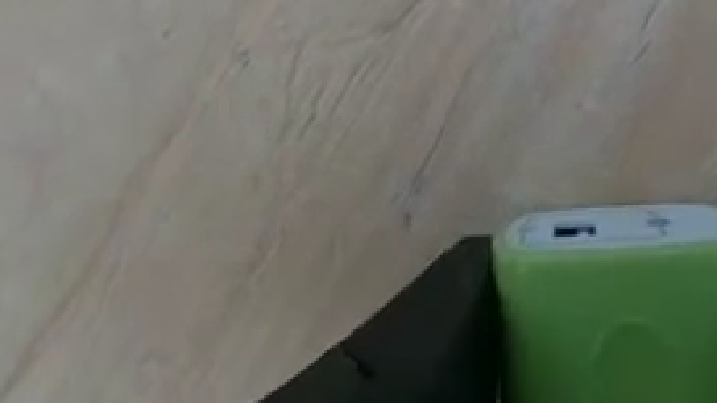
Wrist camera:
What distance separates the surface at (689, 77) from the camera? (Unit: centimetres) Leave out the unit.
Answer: 10.3
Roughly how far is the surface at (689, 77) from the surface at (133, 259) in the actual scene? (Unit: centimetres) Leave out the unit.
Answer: 7.4
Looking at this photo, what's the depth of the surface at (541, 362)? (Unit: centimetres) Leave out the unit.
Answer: 8.5
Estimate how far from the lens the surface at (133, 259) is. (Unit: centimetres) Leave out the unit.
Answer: 11.6
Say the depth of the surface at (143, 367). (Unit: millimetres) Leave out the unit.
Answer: 119
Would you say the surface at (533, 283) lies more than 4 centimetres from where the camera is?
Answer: Yes.
